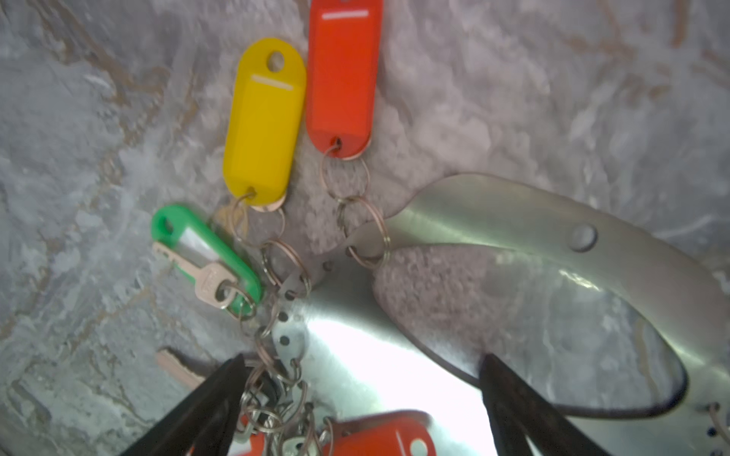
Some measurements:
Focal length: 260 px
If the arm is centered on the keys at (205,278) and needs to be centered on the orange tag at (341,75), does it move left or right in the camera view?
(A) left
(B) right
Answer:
B
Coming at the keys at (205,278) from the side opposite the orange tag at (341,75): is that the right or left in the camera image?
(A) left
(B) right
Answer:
A
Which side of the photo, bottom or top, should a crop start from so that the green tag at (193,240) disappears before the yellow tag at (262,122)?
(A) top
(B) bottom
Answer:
B
